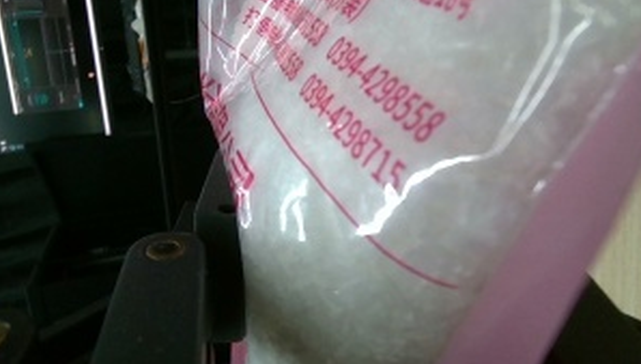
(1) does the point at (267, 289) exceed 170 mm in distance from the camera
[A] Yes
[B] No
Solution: [B]
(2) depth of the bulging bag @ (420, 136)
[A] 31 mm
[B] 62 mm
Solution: [B]
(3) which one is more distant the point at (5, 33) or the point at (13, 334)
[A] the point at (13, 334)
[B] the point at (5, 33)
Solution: [B]
